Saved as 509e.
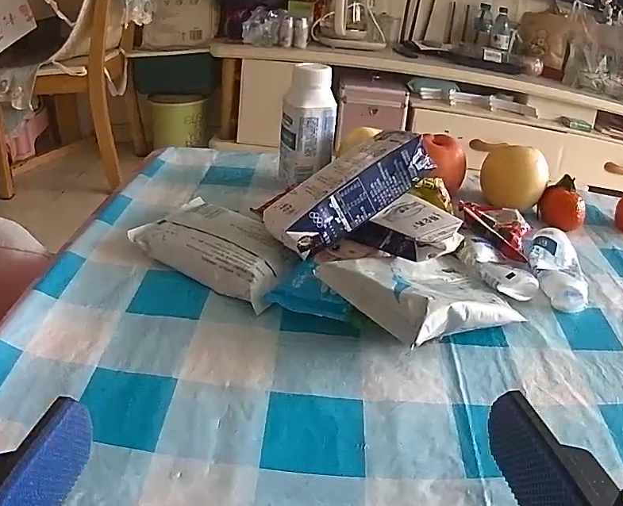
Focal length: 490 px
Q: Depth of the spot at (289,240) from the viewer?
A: 0.36 m
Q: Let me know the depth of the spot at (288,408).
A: 0.27 m
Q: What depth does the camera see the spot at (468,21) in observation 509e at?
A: 1.61 m
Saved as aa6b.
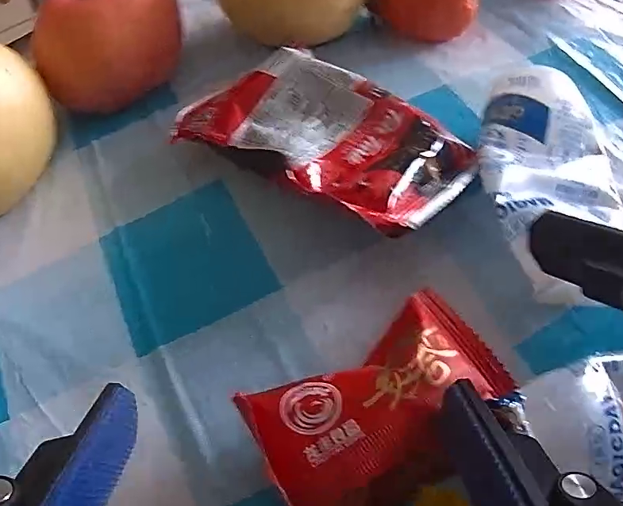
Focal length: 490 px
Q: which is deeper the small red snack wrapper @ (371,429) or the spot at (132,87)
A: the spot at (132,87)
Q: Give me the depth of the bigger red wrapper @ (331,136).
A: 0.17 m
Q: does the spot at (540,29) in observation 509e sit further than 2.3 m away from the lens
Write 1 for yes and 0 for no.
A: 0
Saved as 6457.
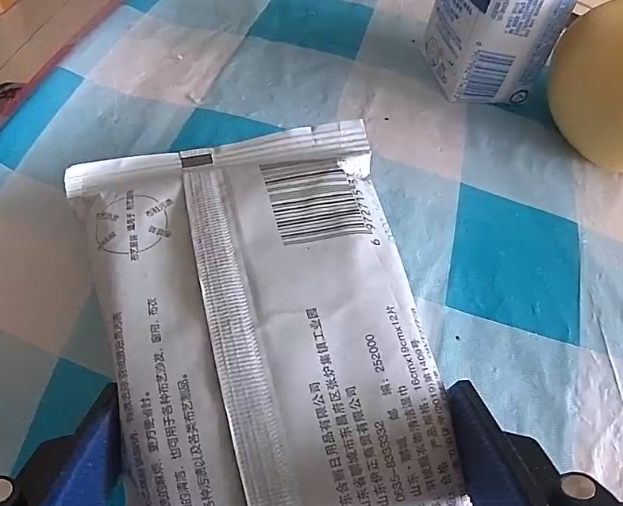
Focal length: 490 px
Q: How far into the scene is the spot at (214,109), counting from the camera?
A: 0.19 m
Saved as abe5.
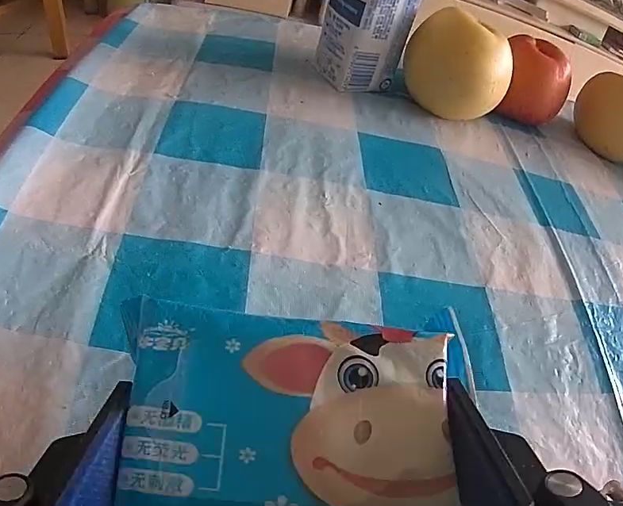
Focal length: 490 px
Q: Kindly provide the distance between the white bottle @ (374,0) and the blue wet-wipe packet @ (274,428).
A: 0.27 m
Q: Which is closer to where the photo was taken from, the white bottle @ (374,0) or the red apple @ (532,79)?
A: the white bottle
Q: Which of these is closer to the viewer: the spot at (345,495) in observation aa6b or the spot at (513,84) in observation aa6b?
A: the spot at (345,495) in observation aa6b
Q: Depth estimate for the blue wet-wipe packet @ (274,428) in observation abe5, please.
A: 0.10 m
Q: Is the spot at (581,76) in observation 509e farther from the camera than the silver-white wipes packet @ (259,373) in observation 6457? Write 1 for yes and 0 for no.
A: 1
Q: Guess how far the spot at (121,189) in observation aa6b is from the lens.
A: 0.19 m
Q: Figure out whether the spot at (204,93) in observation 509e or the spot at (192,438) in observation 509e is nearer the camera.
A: the spot at (192,438) in observation 509e
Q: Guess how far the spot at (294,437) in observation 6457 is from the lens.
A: 0.10 m
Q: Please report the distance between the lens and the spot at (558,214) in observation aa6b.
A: 0.12 m
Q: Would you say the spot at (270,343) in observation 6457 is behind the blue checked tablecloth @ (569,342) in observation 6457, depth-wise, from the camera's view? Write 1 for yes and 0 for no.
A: 0
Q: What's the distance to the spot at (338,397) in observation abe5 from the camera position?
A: 0.10 m
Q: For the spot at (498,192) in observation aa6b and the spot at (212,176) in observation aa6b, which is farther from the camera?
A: the spot at (212,176) in observation aa6b
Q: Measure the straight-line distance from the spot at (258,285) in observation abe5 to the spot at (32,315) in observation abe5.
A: 0.09 m
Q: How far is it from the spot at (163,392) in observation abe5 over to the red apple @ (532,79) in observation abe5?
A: 0.34 m
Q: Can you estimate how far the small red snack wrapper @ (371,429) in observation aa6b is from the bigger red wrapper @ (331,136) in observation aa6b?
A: 0.10 m
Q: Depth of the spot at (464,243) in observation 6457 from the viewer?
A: 0.17 m
